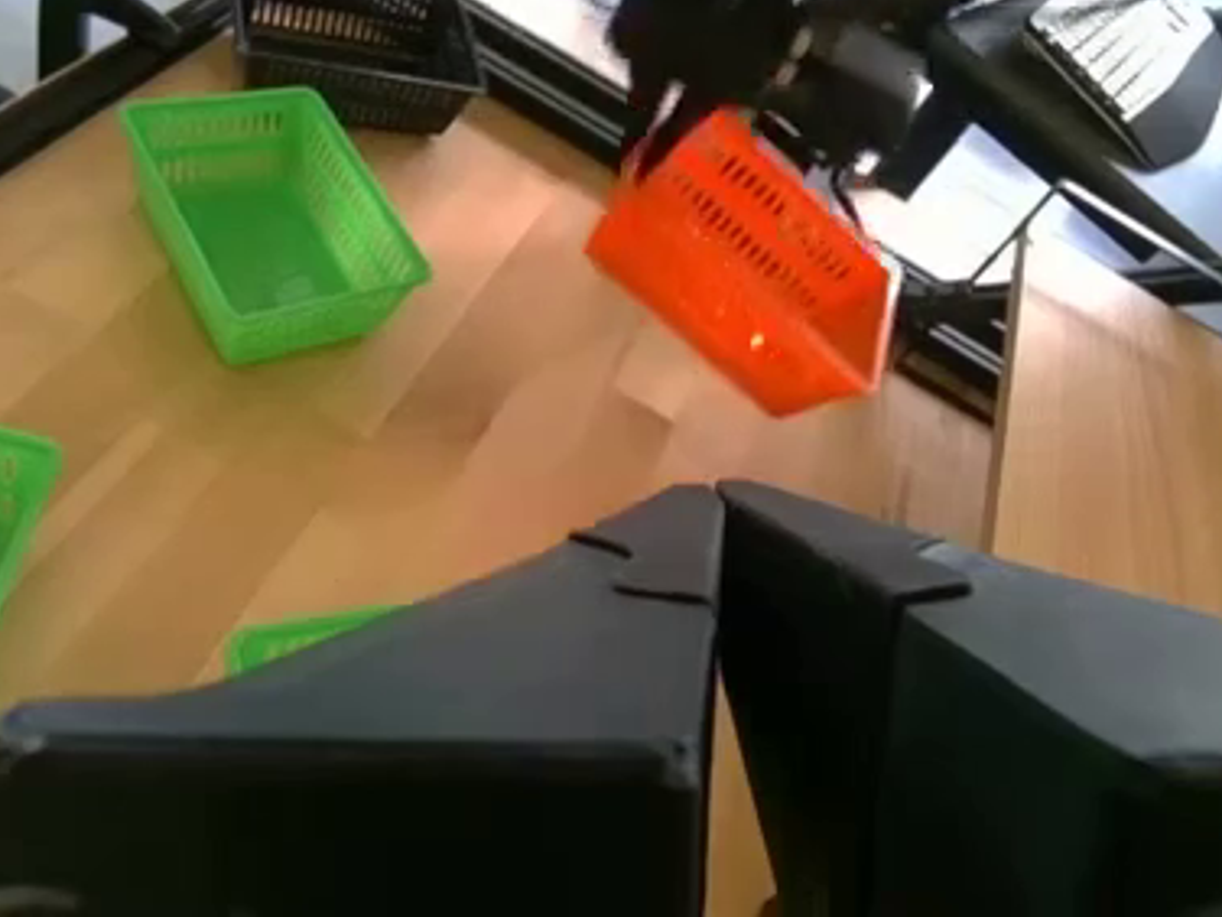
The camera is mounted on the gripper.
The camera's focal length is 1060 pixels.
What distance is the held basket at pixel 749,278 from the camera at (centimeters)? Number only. 53.6
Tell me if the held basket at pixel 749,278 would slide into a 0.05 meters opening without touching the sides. no
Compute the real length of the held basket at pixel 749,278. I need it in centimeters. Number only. 15.4
